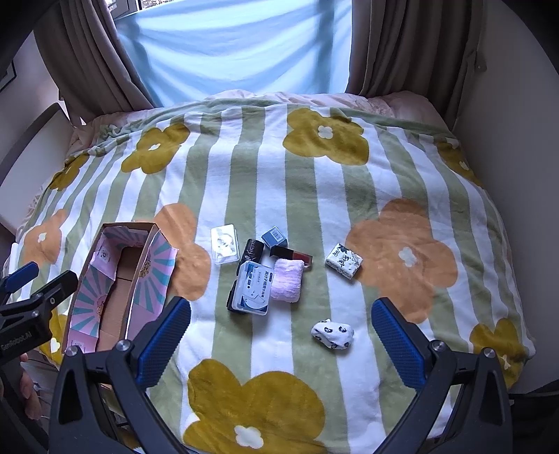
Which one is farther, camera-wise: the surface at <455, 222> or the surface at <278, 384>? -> the surface at <455, 222>
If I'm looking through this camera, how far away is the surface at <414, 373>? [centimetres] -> roughly 6.1 centimetres
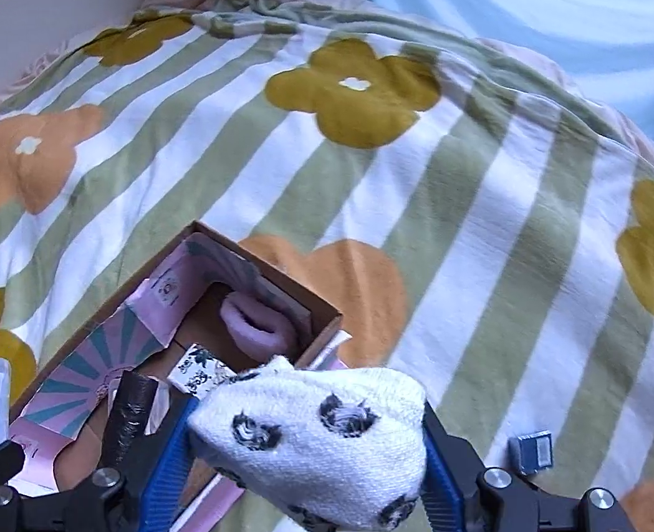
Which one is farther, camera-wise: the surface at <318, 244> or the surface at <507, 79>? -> the surface at <507, 79>
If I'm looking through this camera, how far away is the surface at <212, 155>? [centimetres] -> roughly 49.3 centimetres
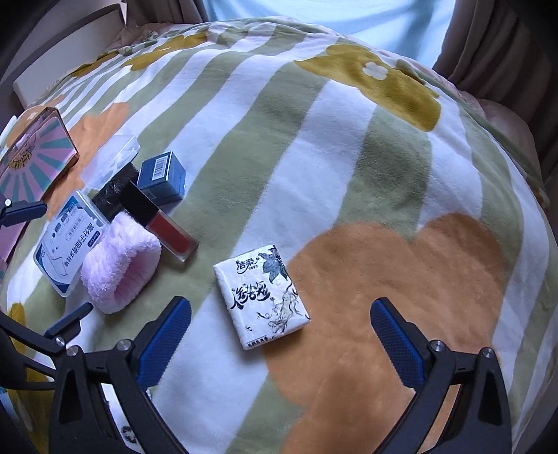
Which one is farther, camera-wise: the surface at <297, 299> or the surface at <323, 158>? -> the surface at <323, 158>
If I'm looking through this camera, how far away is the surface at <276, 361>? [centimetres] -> roughly 13.0 centimetres
